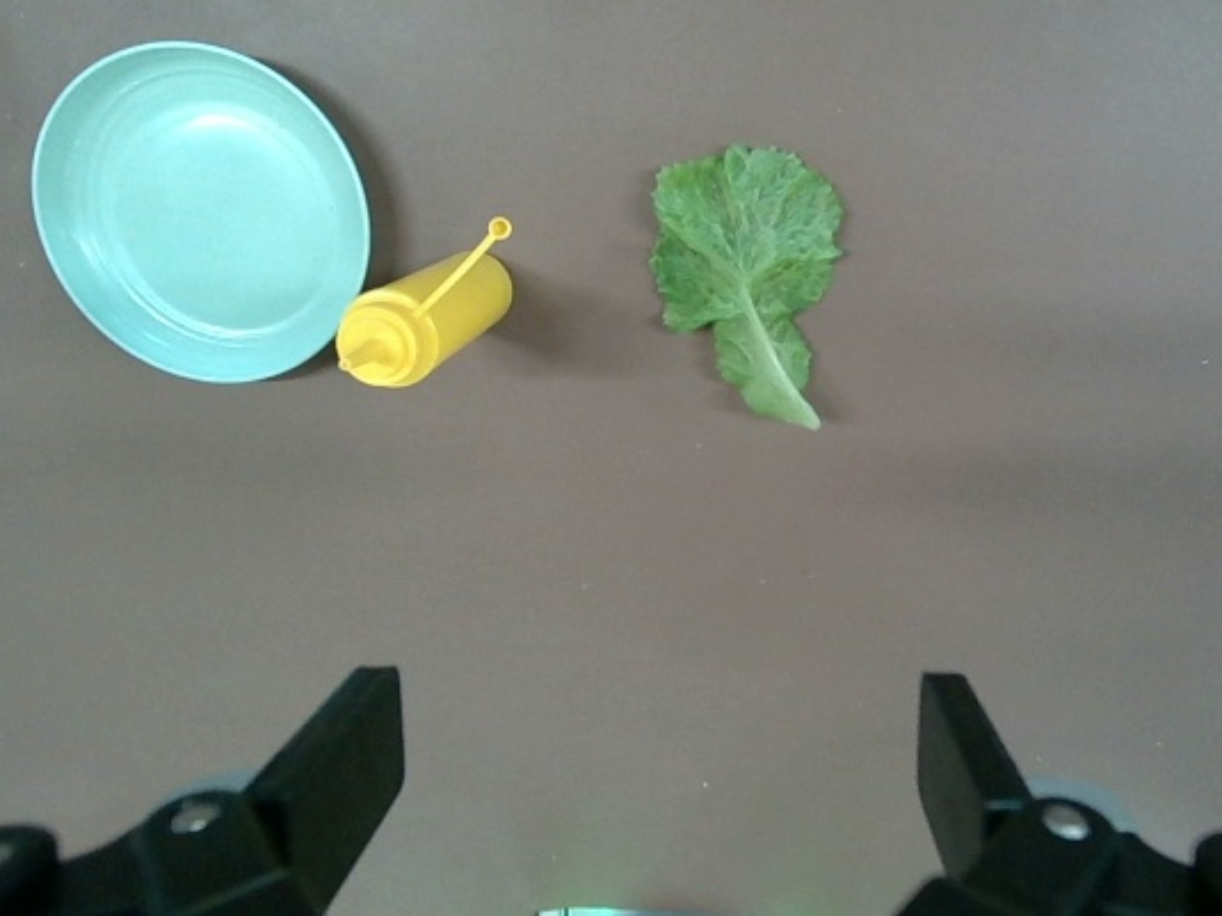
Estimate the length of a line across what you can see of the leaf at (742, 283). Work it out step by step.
Actual size ≈ 13.8 cm
Edges: (735, 383), (752, 149)
Apparent size = √((752 − 735)² + (383 − 149)²) = 235 px
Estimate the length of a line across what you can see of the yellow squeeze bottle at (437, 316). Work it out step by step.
Actual size ≈ 4.2 cm
Edges: (414, 275), (457, 350)
Apparent size = √((457 − 414)² + (350 − 275)²) = 86 px
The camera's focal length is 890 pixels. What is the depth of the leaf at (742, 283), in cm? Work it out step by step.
Distance from the camera = focal length × actual size / apparent size = 890 × 13.8 / 235 = 52.3 cm
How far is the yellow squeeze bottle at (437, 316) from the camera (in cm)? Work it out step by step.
Distance from the camera = focal length × actual size / apparent size = 890 × 4.2 / 86 = 43.5 cm
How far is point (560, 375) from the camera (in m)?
0.558
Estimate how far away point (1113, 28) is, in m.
0.495
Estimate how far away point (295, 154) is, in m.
0.520
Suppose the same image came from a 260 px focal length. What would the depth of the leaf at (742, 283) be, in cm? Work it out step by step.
Distance from the camera = focal length × actual size / apparent size = 260 × 13.8 / 235 = 15.3 cm
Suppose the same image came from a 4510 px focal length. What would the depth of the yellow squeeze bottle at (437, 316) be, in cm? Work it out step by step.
Distance from the camera = focal length × actual size / apparent size = 4510 × 4.2 / 86 = 220.3 cm
